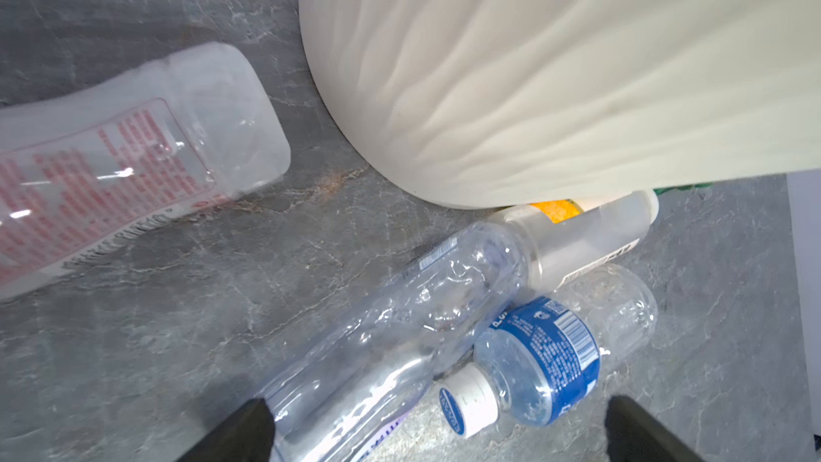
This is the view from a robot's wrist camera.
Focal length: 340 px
<question>If I flick the bin at pixel 544,61 sideways toward whichever left-or-right border of the image is farthest, does it go left or right?</question>
<answer>Left.</answer>
<question>Compared with the left side of the image, does the right side show more or less of the blue-labelled bottle at pixel 544,352?</question>
<answer>More.</answer>
